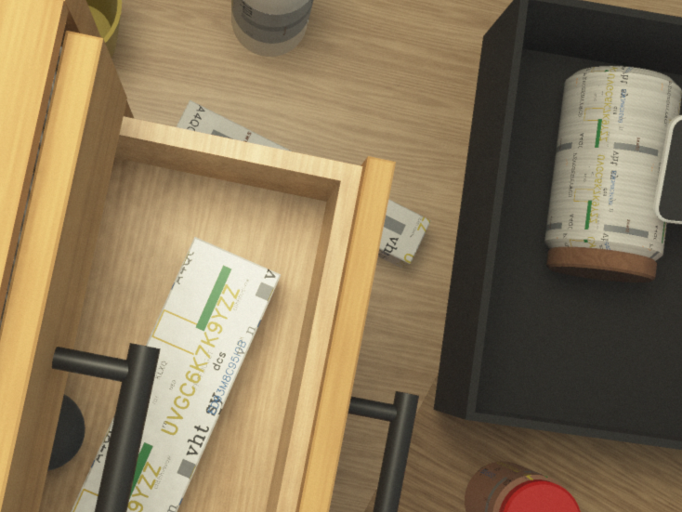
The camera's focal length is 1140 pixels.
lens-to-jar @ column 520, row 505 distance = 77 centimetres
the spot at pixel column 321, row 145 to the spot at pixel column 570, row 82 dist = 20 centimetres
distance from camera to the spot at pixel column 307, row 13 = 82 centimetres
camera-to-spot at pixel column 321, row 145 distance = 89 centimetres
